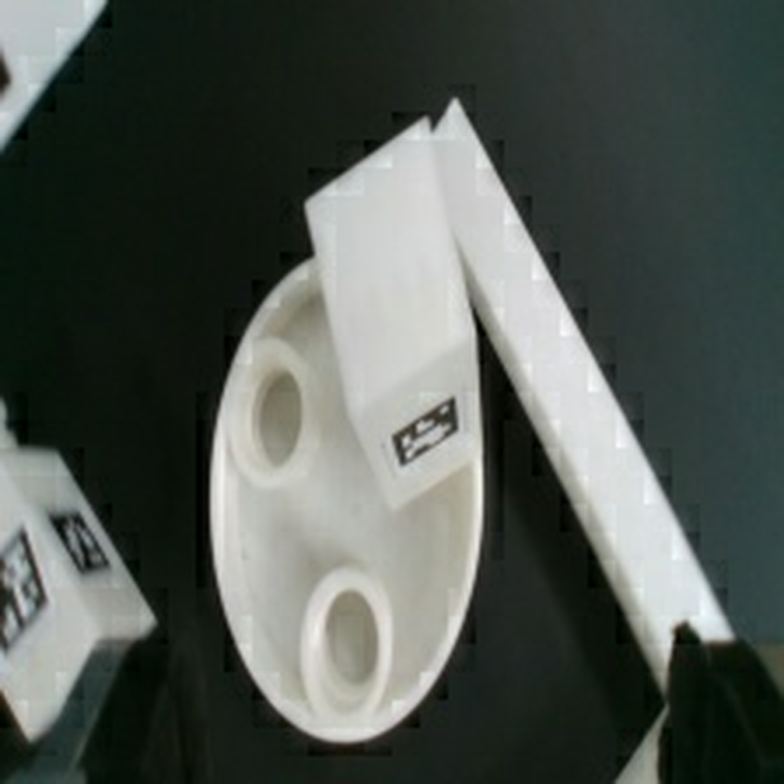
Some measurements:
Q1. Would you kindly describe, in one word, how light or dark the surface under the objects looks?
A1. Dark

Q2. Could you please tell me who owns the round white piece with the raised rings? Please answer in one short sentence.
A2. I can't tell from the photo who owns it.

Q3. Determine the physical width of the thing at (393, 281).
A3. Around 3.6 cm.

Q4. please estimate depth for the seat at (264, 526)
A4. Around 22.3 cm.

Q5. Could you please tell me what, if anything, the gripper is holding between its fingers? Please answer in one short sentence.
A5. The gripper does not appear to be holding anything between its fingers.

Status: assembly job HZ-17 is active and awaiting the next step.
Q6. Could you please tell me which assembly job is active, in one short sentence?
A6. The active assembly job is HZ-17.

